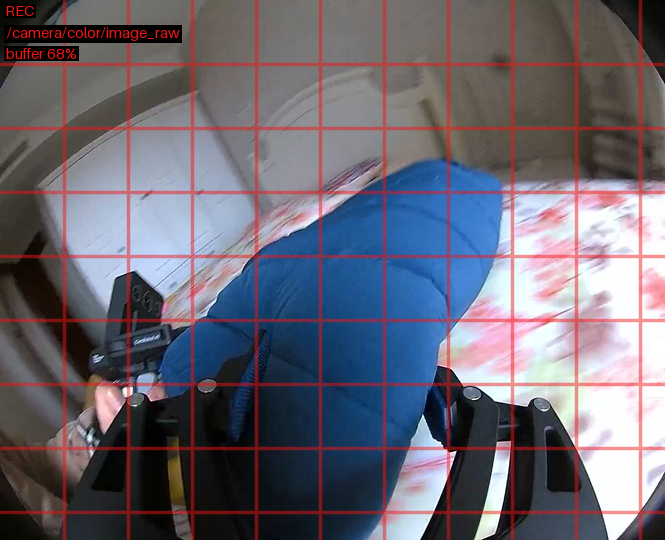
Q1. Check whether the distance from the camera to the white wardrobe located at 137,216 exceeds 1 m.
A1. Yes

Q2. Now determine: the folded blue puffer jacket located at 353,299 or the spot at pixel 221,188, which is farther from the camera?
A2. The spot at pixel 221,188

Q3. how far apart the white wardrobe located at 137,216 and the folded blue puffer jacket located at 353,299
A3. 2.39 m

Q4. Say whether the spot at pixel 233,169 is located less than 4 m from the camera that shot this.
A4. Yes

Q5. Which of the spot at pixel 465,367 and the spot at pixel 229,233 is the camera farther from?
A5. The spot at pixel 229,233

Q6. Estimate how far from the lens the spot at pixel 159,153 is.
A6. 1.73 m

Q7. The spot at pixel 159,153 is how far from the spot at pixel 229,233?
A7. 1.07 m

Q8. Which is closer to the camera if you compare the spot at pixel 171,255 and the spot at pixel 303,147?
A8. The spot at pixel 303,147

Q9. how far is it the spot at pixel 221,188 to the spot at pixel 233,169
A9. 0.23 m

